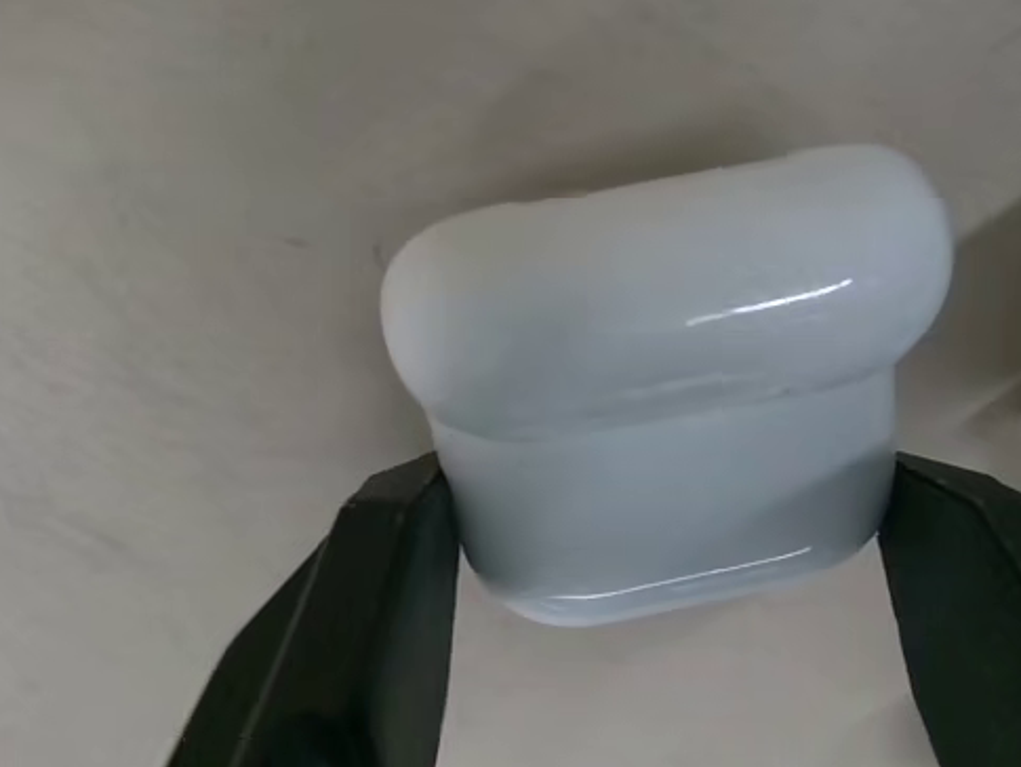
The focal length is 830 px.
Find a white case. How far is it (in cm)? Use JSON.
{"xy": [662, 435], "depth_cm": 8.1}
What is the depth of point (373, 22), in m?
0.077
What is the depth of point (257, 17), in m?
0.076
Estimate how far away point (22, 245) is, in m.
0.085
